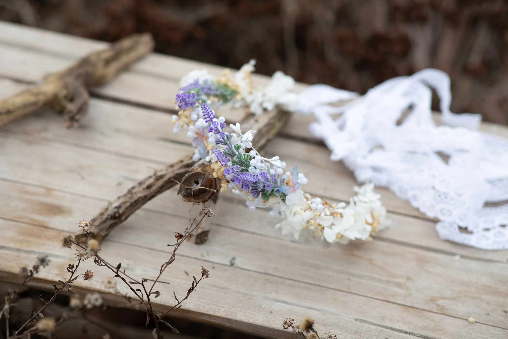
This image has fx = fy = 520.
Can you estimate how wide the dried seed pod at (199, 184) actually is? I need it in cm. I'd put it at 2.7 centimeters.
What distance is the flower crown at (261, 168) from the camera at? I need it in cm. Around 33.6 centimeters.
